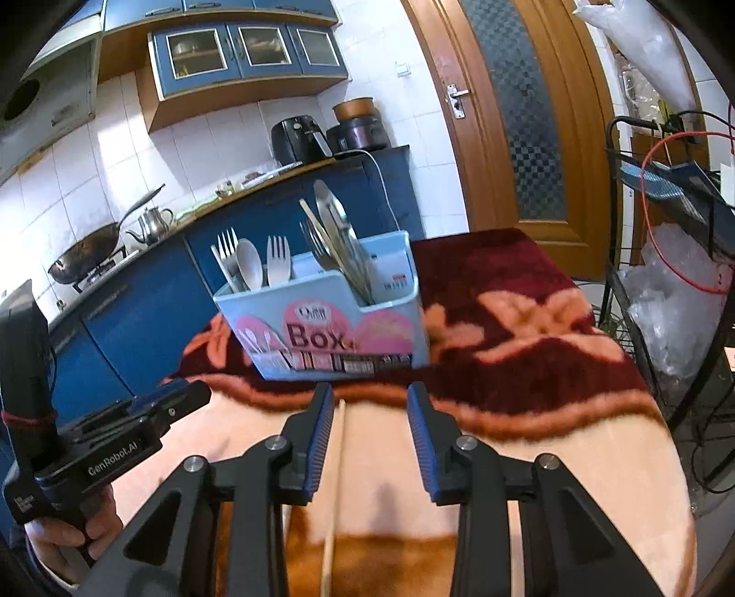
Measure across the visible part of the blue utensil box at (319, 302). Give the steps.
Physical size ≈ 12.5 cm
Edge pixels: (308, 253), (336, 379)
Size in pixels = sqrt((336 - 308)^2 + (379 - 253)^2) = 129 px
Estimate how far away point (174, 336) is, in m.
0.665
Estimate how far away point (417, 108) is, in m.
1.168
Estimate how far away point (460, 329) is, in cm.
28.0
